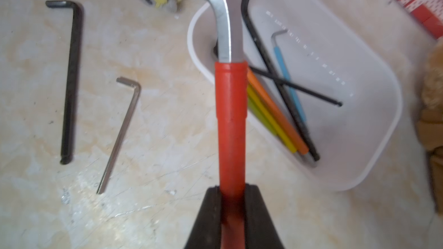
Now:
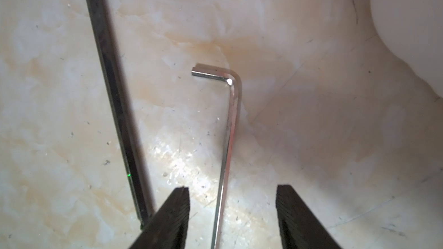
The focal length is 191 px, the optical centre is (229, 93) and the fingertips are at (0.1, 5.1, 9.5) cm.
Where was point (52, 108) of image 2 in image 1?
[27, 87]
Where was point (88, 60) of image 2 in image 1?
[60, 65]
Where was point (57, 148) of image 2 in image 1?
[20, 110]
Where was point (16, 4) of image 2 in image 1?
[28, 31]
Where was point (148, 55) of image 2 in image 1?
[96, 68]
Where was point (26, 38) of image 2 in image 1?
[27, 48]
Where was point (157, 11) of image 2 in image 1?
[107, 49]
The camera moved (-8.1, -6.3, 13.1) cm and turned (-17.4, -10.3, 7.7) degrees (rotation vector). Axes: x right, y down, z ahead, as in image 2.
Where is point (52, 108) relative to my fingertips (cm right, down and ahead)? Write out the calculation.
Match in image 1: (27, 87)
Lens distortion: small
Without the rotation = (27, 87) rotated by (17.4, 10.3, -7.7) degrees = (81, 55)
Shift in y = 55 − 108 = -53 px
Pixels from centre = 55 − 93 = -38 px
Depth = (focal length × move down − pixels from centre × move ahead) ÷ shift = (191 × (-6.3) − (-38) × 13.1) ÷ (-53) = (-1203.3 − (-497.8)) ÷ (-53) = -705.5 ÷ (-53) = 13.3 cm
Right of the camera = (x − centre x) × depth ÷ focal length = (52 − 229) × 13.3 ÷ 191 = -12.3 cm
Down from the camera = (y − centre y) × depth ÷ focal length = (108 − 93) × 13.3 ÷ 191 = 1.0 cm
Offset = (right, down, depth) − fingertips = (-12.3, 1.0, 13.3) − (0.1, 5.1, 9.5) = (-12.4, -4.1, 3.8) cm
Between the fingers? no
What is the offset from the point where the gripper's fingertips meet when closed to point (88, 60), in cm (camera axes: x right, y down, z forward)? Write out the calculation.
Match in image 1: (60, 65)
Lens distortion: small
Without the rotation = (60, 65) rotated by (17.4, 10.3, -7.7) degrees = (99, 30)
Shift in y = 30 − 60 = -30 px
Pixels from centre = 30 − 93 = -63 px
Depth = (focal length × move down − pixels from centre × move ahead) ÷ shift = (191 × (-6.3) − (-63) × 13.1) ÷ (-30) = (-1203.3 − (-825.3)) ÷ (-30) = -378 ÷ (-30) = 12.6 cm
Right of the camera ≈ -9.4 cm
Down from the camera ≈ -2.0 cm
Offset = (right, down, depth) − fingertips = (-9.4, -2.0, 12.6) − (0.1, 5.1, 9.5) = (-9.5, -7.1, 3.1) cm
Between the fingers? no
